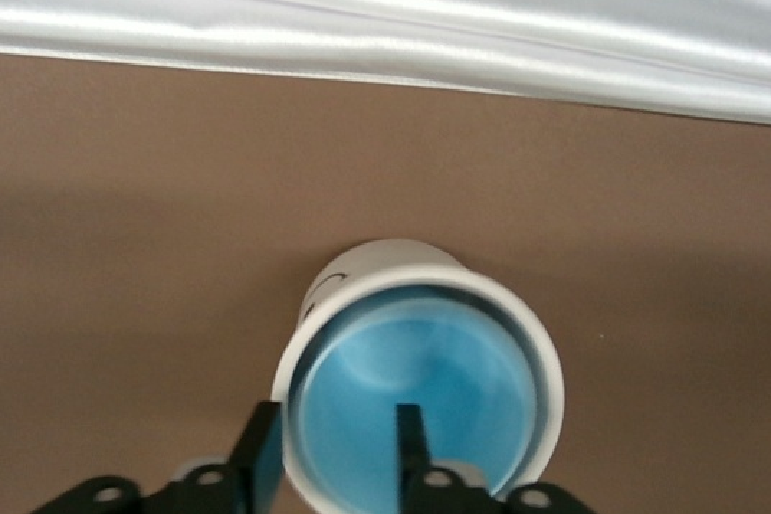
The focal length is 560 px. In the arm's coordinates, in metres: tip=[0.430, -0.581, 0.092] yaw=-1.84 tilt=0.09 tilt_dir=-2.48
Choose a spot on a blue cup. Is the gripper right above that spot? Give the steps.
Blue cup: pixel (410, 379)
Going straight down, the gripper lands at: (337, 431)
Error right in the image ≈ 0.027 m
Error up in the image ≈ 0.008 m
Image right, in the arm's axes = (cos(yaw), sin(yaw)) = (cos(-1.84), sin(-1.84)) = (-0.266, -0.964)
Image up, in the arm's axes = (-sin(yaw), cos(yaw)) = (0.964, -0.266)
Move = error right × image right + error up × image up = 0.027 × (-0.266, -0.964) + 0.008 × (0.964, -0.266) = (0.001, -0.028) m
New position = tip + move = (0.430, -0.581) + (0.001, -0.028) = (0.431, -0.609) m
Distance to move = √(0.001² + (-0.028)²) = 0.028 m
Lined up (within 0.02 m)? 0.028 ≥ 0.02, so no
